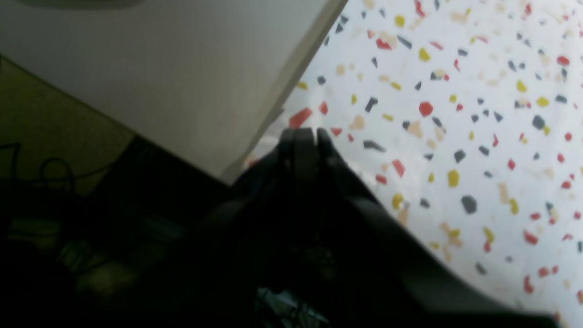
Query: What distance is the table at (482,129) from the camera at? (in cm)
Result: Approx. 23.5 centimetres.
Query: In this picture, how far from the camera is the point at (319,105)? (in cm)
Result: Approx. 20.8 centimetres.
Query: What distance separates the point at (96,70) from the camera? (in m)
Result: Approx. 0.196 metres.
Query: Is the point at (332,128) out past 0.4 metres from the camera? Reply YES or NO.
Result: NO.
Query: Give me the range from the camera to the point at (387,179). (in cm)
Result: Approx. 21.1 centimetres.
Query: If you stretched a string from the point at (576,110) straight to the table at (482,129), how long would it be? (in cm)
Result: Approx. 11.2 centimetres.
